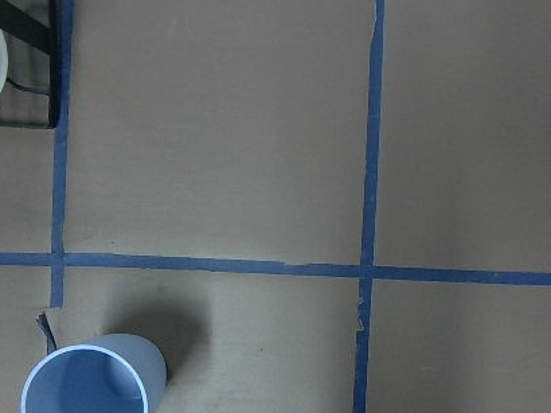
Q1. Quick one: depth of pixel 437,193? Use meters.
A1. Roughly 0.477 m.

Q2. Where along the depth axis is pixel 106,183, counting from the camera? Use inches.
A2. About 19.2 in.

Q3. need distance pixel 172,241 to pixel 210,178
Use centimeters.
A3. Around 5.7 cm.

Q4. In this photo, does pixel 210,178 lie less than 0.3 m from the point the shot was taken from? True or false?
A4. False

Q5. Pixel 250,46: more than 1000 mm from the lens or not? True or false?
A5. False

